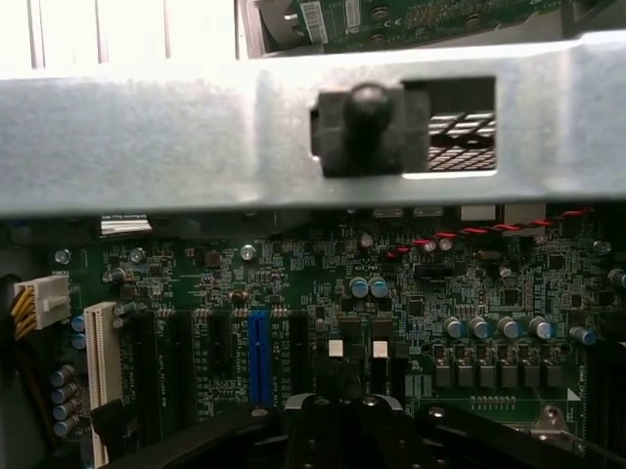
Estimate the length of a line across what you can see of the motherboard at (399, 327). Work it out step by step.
Actual span ~ 27.8 cm
Endpoints: (57, 349), (599, 315)
Span in pixels = sqrt((599 - 57)**2 + (349 - 315)**2) = 543 px
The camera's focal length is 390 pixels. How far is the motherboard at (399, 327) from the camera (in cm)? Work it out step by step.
Depth = focal length * actual span / span in pixels = 390 * 27.8 / 543 = 20.0 cm
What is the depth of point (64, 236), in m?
0.087
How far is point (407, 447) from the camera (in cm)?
8.0
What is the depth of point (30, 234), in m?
0.087
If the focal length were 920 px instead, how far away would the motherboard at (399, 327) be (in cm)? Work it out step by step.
Depth = focal length * actual span / span in pixels = 920 * 27.8 / 543 = 47.1 cm
